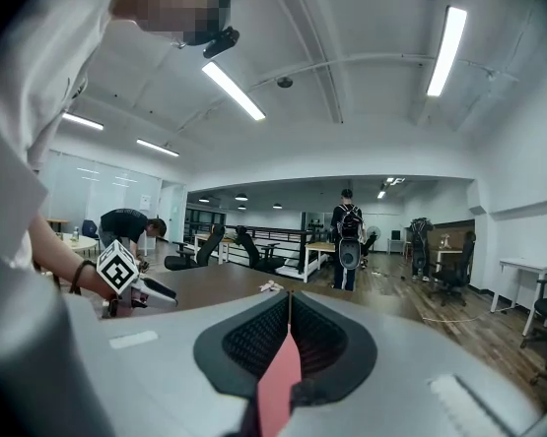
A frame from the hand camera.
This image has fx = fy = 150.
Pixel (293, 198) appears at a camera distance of 485 cm.
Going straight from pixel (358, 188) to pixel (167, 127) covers 627 cm.
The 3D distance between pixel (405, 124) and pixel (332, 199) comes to 288 cm.
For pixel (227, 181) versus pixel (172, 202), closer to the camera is pixel (227, 181).
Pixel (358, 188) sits 459 cm from the camera.
